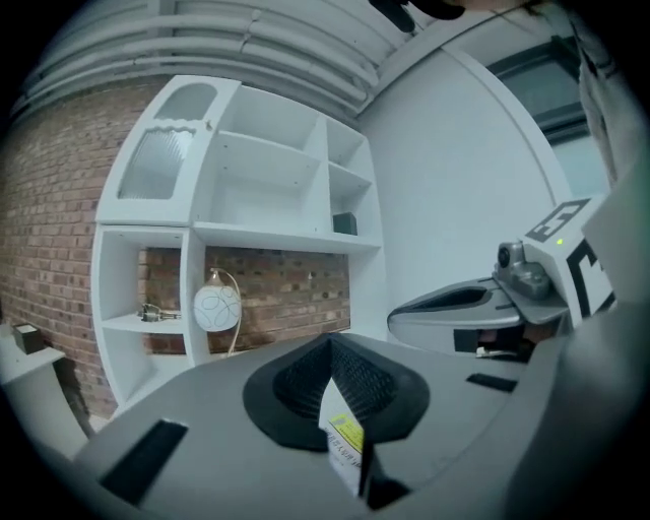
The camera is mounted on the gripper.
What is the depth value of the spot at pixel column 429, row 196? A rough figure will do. 30 in
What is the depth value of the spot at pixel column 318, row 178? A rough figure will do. 22 in
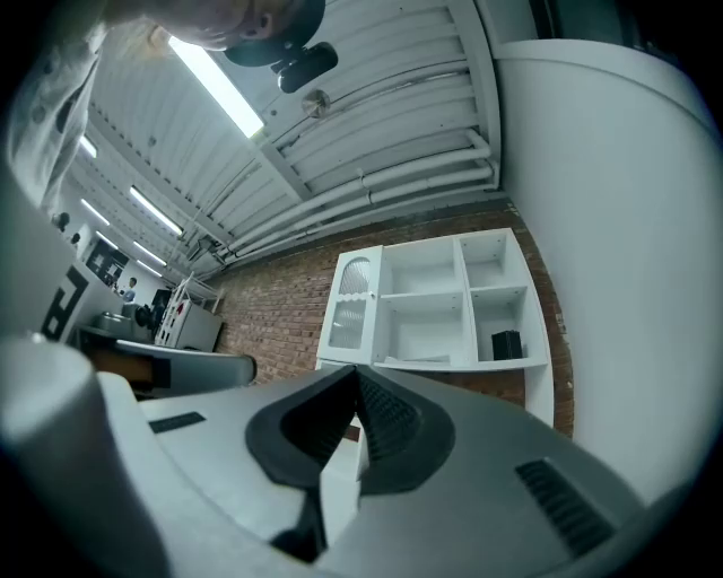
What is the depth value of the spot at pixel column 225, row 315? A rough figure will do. 89 in
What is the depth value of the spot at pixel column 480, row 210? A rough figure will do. 46 in
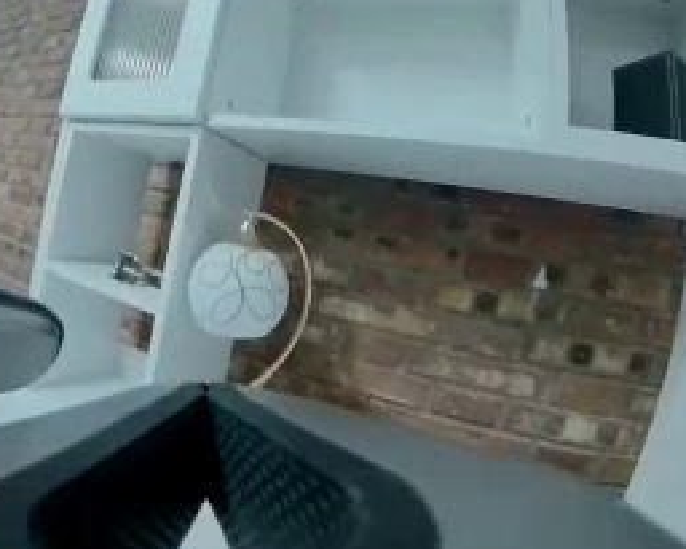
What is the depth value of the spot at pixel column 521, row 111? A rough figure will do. 20 in
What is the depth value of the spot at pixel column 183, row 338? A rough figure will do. 22 in
